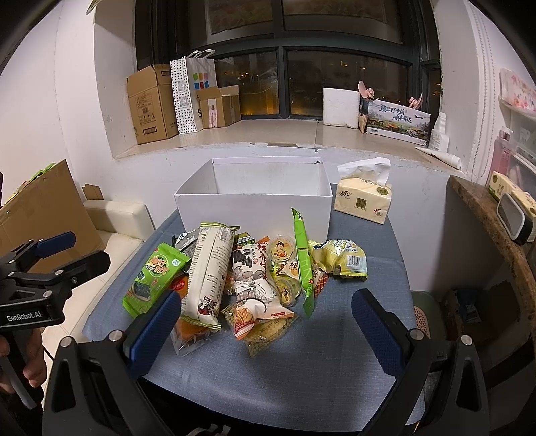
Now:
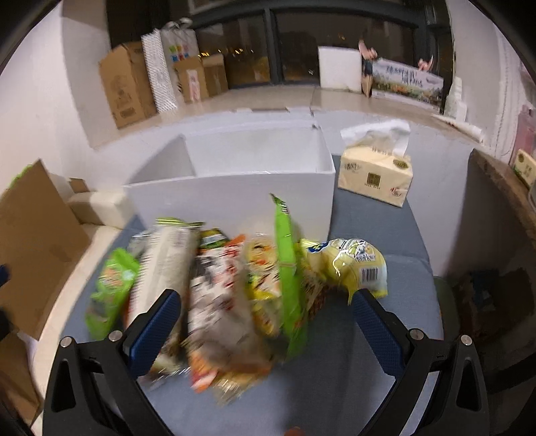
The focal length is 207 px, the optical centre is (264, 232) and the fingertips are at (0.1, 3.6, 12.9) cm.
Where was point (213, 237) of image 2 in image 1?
[245, 238]
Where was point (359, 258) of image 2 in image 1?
[347, 250]
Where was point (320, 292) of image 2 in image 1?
[321, 277]
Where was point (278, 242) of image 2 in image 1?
[296, 238]
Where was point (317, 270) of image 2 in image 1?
[318, 261]
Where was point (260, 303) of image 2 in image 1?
[281, 281]
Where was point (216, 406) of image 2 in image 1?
[249, 354]
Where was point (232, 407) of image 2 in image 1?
[260, 357]
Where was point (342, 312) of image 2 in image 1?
[336, 290]
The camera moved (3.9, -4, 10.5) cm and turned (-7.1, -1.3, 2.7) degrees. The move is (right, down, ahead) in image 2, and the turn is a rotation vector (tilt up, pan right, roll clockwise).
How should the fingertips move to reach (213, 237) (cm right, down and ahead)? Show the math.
In image 1: (245, 238)
Lens distortion: small
With the camera's turn undone = (245, 238) rotated by (7.1, 1.3, -2.7) degrees = (249, 213)
Shift in x = 249 − 213 = 36 px
Pixels from centre = 249 − 264 = -15 px
Depth = (focal length × move right − pixels from centre × move ahead) ÷ shift = (207 × 3.9 − (-15) × 10.5) ÷ 36 = (807.3 − (-157.5)) ÷ 36 = 964.8 ÷ 36 = 26.8 cm
Right of the camera = (x − centre x) × depth ÷ focal length = (213 − 264) × 26.8 ÷ 207 = -6.6 cm
Down from the camera = (y − centre y) × depth ÷ focal length = (237 − 232) × 26.8 ÷ 207 = 0.6 cm
From the fingertips = (right, down, depth) − fingertips = (-6.6, 0.6, 26.8) − (0.1, 3.6, 12.9) = (-6.7, -3.0, 13.9) cm
Would closing now pinch that exact spot? no
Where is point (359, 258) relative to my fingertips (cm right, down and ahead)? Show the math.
In image 1: (347, 250)
Lens distortion: small
With the camera's turn undone = (347, 250) rotated by (7.1, 1.3, -2.7) degrees = (352, 220)
Shift in y = 220 − 258 = -38 px
Pixels from centre = 220 − 232 = -12 px
Depth = (focal length × move down − pixels from centre × move ahead) ÷ shift = (207 × (-4) − (-12) × 10.5) ÷ (-38) = (-828 − (-126)) ÷ (-38) = -702 ÷ (-38) = 18.5 cm
Right of the camera ≈ 9.3 cm
Down from the camera ≈ 2.6 cm
From the fingertips = (right, down, depth) − fingertips = (9.3, 2.6, 18.5) − (0.1, 3.6, 12.9) = (9.2, -1.0, 5.6) cm
Would closing now pinch that exact spot? no
